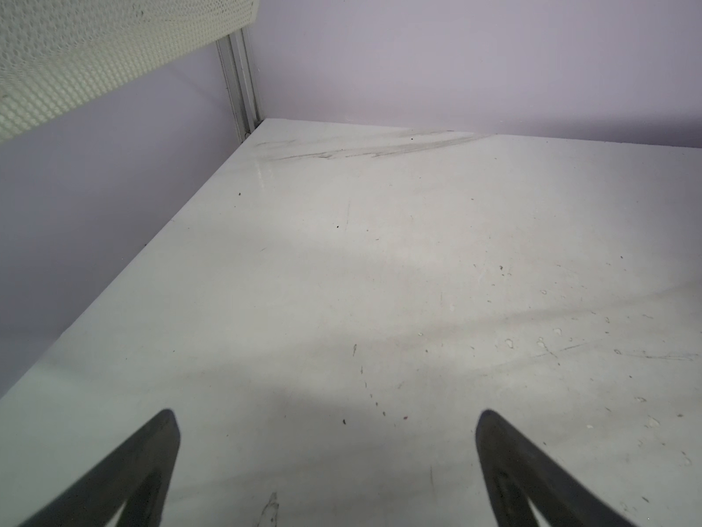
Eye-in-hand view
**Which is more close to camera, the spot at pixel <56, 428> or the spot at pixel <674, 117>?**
The spot at pixel <56, 428>

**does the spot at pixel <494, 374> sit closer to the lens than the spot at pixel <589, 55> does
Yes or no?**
Yes

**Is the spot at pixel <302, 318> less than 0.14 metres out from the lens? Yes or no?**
No

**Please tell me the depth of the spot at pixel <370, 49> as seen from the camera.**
0.386 metres

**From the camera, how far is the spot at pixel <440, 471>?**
0.148 metres

